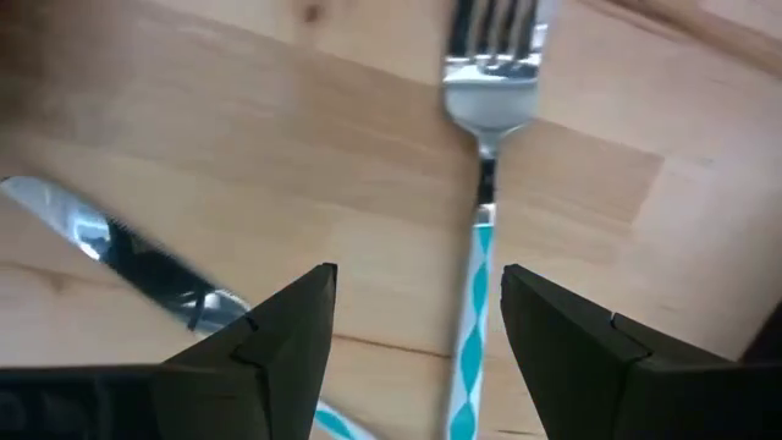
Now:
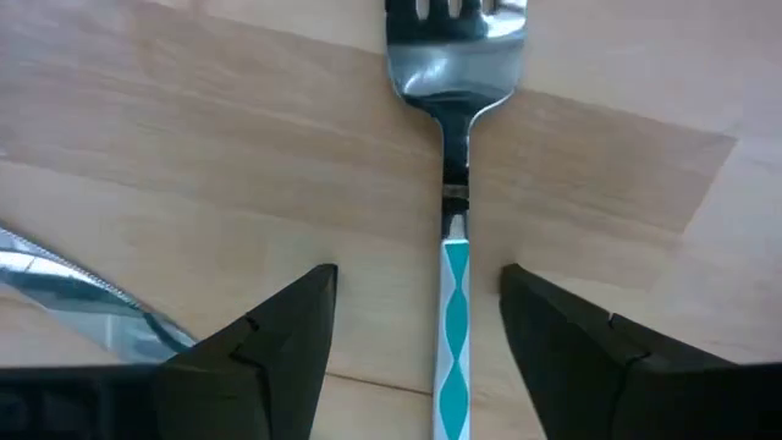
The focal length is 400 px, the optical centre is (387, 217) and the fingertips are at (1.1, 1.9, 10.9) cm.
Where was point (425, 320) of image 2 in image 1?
[450, 291]
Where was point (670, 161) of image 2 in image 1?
[623, 172]
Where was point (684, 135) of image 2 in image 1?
[633, 153]
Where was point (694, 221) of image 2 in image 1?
[639, 215]
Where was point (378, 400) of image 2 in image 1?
[399, 363]
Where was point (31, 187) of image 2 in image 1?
[121, 170]
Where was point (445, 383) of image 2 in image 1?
[465, 343]
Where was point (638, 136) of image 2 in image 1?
[604, 153]
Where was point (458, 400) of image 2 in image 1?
[475, 356]
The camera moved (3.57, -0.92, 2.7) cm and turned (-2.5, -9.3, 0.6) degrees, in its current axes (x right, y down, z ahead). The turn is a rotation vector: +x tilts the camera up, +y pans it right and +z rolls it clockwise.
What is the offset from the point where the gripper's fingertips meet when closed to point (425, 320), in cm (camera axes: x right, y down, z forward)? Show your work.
Match in image 1: (450, 291)
Lens distortion: small
Corrected for the turn = (450, 291) rotated by (2.5, 9.3, -0.6) degrees = (519, 275)
Parallax in x = 519 - 425 = 94 px
Pixels from centre = 519 - 387 = 132 px
Depth = (focal length * move right - pixels from centre * move ahead) / parallax = (400 * 3.57 - 132 * 2.7) / 94 = (1428 - 356.4) / 94 = 1071.6 / 94 = 11.4 cm
Right of the camera = (x - centre x) * depth / focal length = (425 - 387) * 11.4 / 400 = 1.1 cm
Down from the camera = (y - centre y) * depth / focal length = (320 - 217) * 11.4 / 400 = 2.9 cm
From the fingertips = (right, down, depth) - fingertips = (1.1, 2.9, 11.4) - (1.1, 1.9, 10.9) = (0.0, 1.0, 0.5) cm
Between the fingers? maybe
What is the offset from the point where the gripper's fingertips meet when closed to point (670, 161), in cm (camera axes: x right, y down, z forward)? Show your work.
Match in image 1: (623, 172)
Lens distortion: small
Corrected for the turn = (623, 172) rotated by (2.5, 9.3, -0.6) degrees = (722, 144)
Parallax in x = 722 - 670 = 52 px
Pixels from centre = 722 - 387 = 335 px
Depth = (focal length * move right - pixels from centre * move ahead) / parallax = (400 * 3.57 - 335 * 2.7) / 52 = (1428 - 904.5) / 52 = 523.5 / 52 = 10.1 cm
Right of the camera = (x - centre x) * depth / focal length = (670 - 387) * 10.1 / 400 = 7.1 cm
Down from the camera = (y - centre y) * depth / focal length = (161 - 217) * 10.1 / 400 = -1.4 cm
From the fingertips = (right, down, depth) - fingertips = (7.1, -1.4, 10.1) - (1.1, 1.9, 10.9) = (6.0, -3.3, -0.8) cm
Between the fingers? no
